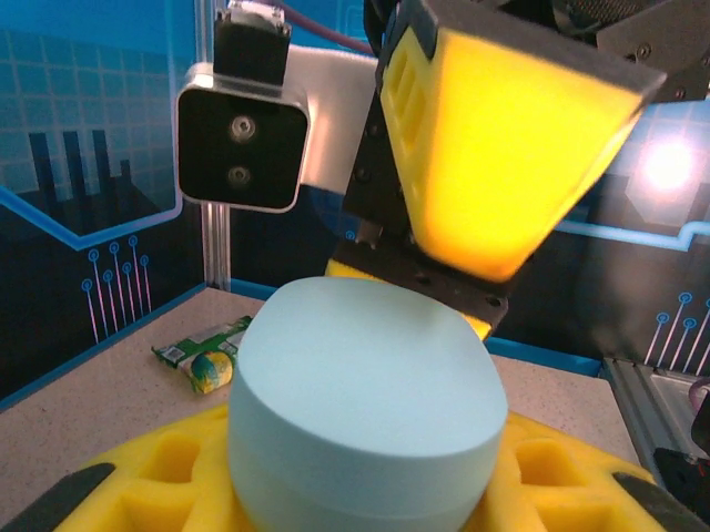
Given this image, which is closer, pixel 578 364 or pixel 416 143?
pixel 416 143

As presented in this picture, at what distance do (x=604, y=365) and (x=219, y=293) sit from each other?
679mm

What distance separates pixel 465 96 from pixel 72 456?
1.741ft

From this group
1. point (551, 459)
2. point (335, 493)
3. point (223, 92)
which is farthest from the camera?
point (223, 92)

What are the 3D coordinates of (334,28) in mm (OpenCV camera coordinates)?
(-32, -374, 676)

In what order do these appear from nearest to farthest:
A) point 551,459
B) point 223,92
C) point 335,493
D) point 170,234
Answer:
1. point 335,493
2. point 551,459
3. point 223,92
4. point 170,234

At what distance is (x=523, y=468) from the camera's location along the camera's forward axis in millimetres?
68

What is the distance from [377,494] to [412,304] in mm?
35

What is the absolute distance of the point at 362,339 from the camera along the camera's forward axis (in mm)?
62

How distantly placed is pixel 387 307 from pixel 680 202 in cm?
70.8

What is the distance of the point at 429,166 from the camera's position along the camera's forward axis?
0.07 m

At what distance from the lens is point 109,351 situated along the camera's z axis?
1.996 feet

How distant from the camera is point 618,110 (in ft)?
0.21

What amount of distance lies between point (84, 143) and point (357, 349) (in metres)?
0.64

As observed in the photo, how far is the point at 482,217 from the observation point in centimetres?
7.2

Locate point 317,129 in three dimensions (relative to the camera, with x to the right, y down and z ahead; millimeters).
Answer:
(-13, -47, 149)

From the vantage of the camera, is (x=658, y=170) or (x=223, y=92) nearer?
(x=223, y=92)

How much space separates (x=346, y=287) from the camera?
76 millimetres

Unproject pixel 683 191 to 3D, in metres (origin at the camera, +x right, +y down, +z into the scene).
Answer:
(0.462, -0.104, 0.600)

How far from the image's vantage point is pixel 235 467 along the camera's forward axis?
0.06 m

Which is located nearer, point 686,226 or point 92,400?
point 92,400

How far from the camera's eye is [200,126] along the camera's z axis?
13.7 centimetres

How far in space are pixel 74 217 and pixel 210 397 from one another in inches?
11.91
